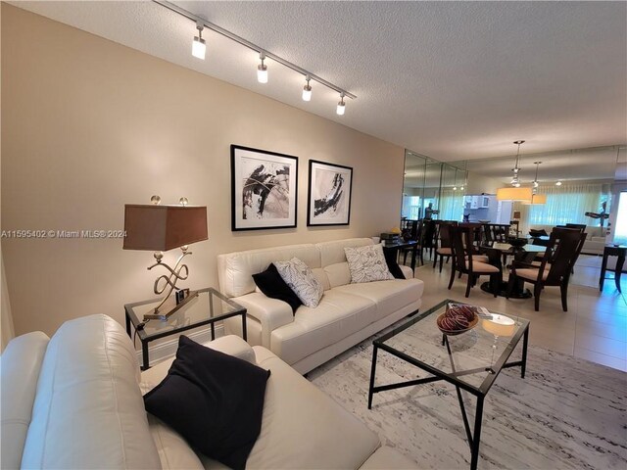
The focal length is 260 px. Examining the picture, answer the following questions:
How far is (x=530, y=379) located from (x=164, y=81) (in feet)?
12.5

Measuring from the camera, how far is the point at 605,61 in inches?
74.9

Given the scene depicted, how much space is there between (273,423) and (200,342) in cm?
161

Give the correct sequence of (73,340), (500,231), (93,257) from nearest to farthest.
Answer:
(73,340) → (93,257) → (500,231)

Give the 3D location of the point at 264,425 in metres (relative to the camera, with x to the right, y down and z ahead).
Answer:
(-0.21, 0.80, 1.09)

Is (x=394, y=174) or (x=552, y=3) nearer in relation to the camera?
(x=552, y=3)

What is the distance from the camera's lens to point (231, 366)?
3.91 ft

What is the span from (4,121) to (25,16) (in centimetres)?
66

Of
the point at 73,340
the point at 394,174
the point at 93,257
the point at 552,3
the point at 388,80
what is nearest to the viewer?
the point at 73,340

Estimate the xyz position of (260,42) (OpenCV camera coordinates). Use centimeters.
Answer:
(-37, -135, 182)

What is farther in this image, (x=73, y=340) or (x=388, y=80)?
(x=388, y=80)

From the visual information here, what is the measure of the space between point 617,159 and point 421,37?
17.0ft

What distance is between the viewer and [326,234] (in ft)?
11.8

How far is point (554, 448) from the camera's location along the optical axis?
4.99 feet

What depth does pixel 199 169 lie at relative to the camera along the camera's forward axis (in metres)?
2.34

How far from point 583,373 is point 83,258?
4.07 meters

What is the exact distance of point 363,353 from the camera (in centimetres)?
242

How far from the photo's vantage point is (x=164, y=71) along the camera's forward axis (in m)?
2.08

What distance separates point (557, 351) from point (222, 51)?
4000 millimetres

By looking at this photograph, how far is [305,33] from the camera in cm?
172

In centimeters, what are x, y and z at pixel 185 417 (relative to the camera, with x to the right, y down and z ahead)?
(-46, 65, 93)

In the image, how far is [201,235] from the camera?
6.27 ft

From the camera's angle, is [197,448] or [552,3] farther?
[552,3]
